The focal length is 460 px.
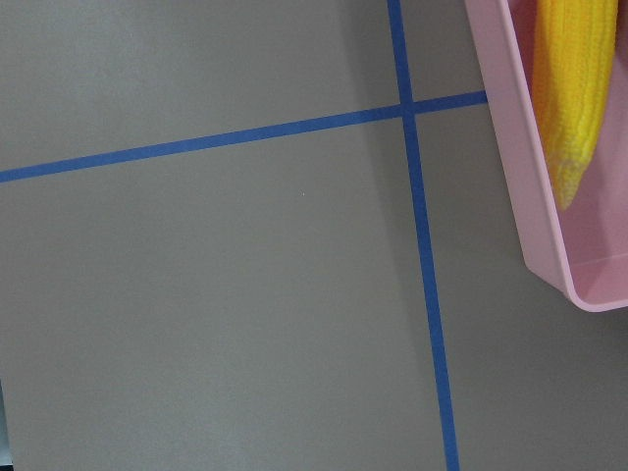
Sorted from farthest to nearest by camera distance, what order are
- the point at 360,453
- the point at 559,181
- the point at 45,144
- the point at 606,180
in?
the point at 45,144 > the point at 360,453 > the point at 606,180 > the point at 559,181

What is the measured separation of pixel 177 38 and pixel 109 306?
0.780 feet

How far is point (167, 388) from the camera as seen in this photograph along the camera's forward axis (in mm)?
396

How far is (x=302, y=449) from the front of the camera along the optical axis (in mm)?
382

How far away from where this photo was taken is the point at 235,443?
1.277 feet

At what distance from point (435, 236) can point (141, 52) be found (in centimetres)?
29.1

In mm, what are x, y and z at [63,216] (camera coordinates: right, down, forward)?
(-222, -19, 404)

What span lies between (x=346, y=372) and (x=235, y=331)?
10.0 cm

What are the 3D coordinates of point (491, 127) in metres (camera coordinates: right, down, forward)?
(0.137, -0.086, 0.353)

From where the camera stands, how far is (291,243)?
377 mm

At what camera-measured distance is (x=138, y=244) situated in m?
0.395

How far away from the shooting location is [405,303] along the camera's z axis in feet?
1.202

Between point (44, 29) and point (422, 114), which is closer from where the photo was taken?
point (422, 114)

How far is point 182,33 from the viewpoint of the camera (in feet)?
1.259

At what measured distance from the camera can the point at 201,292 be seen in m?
0.389

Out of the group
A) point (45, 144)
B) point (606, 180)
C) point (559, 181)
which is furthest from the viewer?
point (45, 144)

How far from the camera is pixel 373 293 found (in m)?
0.370

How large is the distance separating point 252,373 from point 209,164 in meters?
0.180

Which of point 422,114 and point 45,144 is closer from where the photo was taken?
point 422,114

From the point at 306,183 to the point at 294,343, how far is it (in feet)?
0.439

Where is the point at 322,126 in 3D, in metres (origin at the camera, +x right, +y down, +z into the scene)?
(0.006, -0.091, 0.371)

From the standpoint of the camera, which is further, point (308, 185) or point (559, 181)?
point (308, 185)

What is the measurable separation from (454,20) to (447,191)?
0.133 metres
